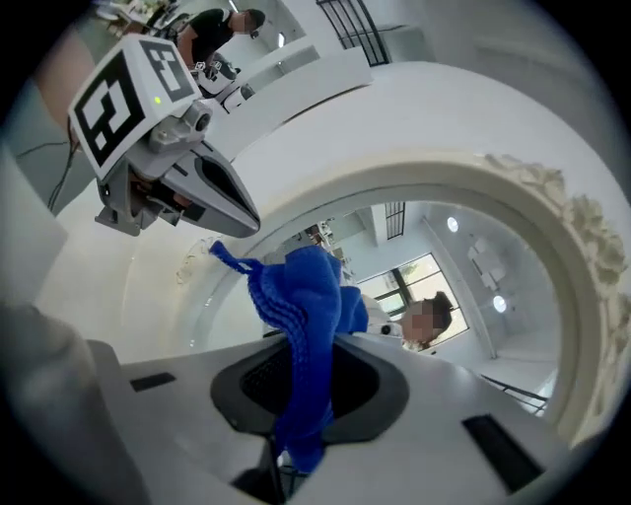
From the lens, pixel column 310, row 253 is about 9.9 centimeters away.
In this image, the depth of the blue cloth near column 301, row 297 is roughly 8.8 centimeters.
From where the picture was taken, pixel column 311, row 344 is about 7.7 centimeters away.
Pixel column 283, row 287 is at a depth of 9.5 centimeters.
From where the picture was taken, pixel column 298, row 386 is about 7.0 centimeters away.
